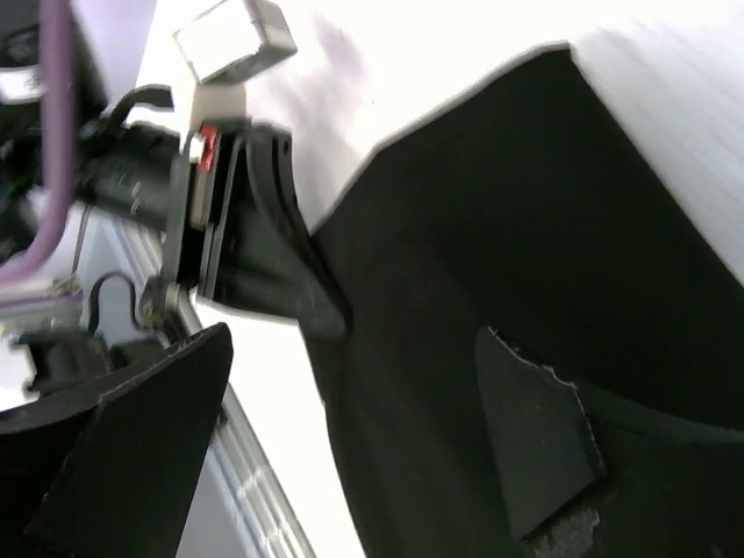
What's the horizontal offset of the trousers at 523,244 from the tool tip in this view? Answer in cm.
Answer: Close to 7.7 centimetres to the right.
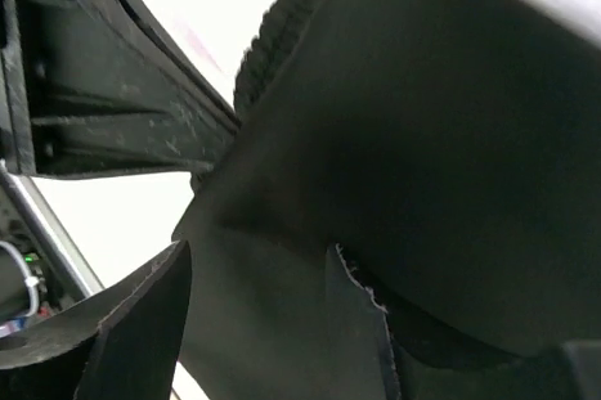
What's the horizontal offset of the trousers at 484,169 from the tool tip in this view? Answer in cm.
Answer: Close to 6.1 centimetres to the right.
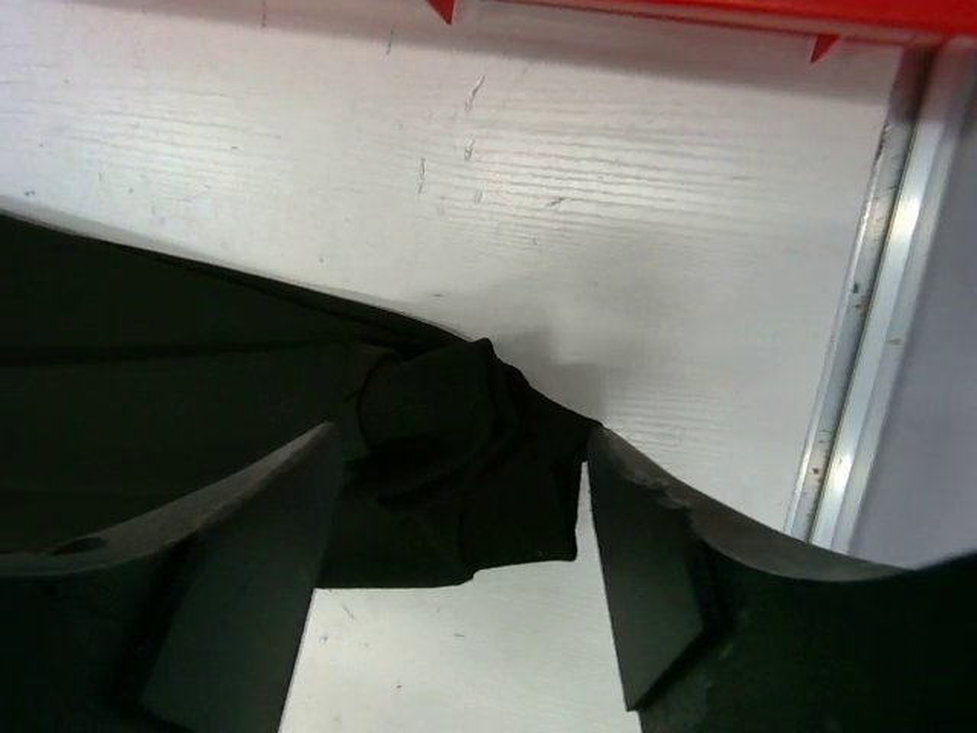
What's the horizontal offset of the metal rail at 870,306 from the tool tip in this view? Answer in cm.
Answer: Close to 16.8 centimetres to the right.
